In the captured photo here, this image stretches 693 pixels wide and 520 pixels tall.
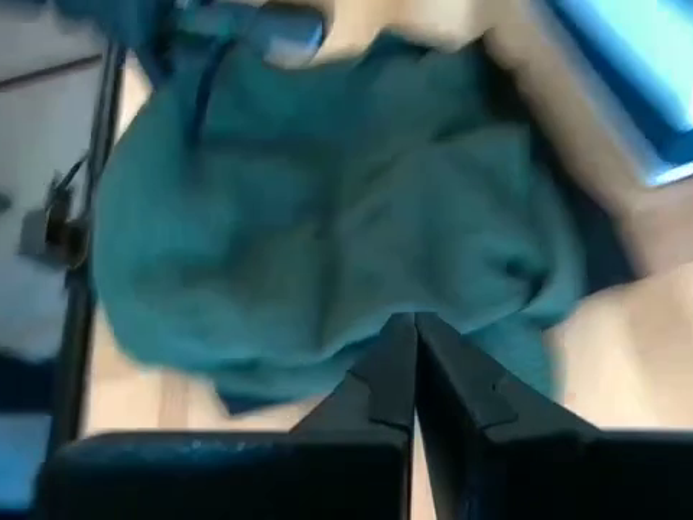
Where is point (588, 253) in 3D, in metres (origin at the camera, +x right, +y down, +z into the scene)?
(0.178, -0.005, 0.335)

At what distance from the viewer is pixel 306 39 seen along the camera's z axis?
0.859 ft

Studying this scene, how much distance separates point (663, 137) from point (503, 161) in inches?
4.29

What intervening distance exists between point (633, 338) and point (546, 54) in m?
0.263

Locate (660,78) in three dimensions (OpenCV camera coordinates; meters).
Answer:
(0.194, -0.112, 0.277)

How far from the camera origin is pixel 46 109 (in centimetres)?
175.5

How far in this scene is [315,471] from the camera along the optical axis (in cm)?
3.4

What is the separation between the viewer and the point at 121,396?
1.294 feet

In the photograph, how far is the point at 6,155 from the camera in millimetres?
1711

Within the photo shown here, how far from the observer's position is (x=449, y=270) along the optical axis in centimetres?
29.6

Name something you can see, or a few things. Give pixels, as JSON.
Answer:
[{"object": "green garment", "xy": [325, 217]}]

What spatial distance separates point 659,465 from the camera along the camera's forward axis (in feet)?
0.107

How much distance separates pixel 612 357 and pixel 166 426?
337 mm

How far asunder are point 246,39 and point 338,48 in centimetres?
22.7

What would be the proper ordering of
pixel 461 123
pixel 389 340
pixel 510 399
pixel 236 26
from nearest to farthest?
pixel 510 399 < pixel 389 340 < pixel 236 26 < pixel 461 123

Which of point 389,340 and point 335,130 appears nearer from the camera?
point 389,340

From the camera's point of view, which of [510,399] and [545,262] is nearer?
[510,399]

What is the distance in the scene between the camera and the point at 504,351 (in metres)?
0.307
